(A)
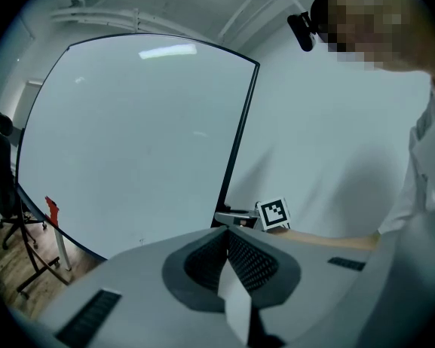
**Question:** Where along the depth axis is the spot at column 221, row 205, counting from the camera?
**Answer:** about 13.4 in

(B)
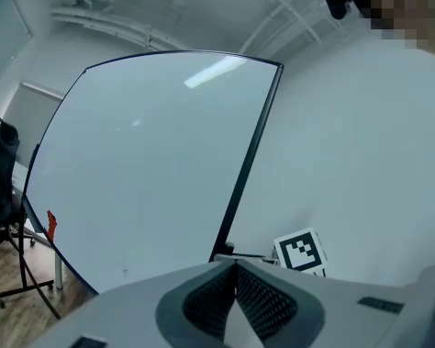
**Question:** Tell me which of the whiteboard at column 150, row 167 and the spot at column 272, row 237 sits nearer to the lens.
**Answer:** the whiteboard at column 150, row 167

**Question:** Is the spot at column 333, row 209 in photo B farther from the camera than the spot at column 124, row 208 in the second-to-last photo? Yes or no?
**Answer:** yes

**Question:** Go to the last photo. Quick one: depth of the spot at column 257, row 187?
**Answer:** about 40.0 in

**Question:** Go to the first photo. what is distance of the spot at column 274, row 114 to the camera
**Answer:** about 25.9 in

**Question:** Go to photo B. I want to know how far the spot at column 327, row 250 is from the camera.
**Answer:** about 16.5 in

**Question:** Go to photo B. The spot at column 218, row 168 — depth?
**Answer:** about 12.0 in

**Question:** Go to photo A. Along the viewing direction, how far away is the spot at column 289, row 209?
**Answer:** about 18.1 in

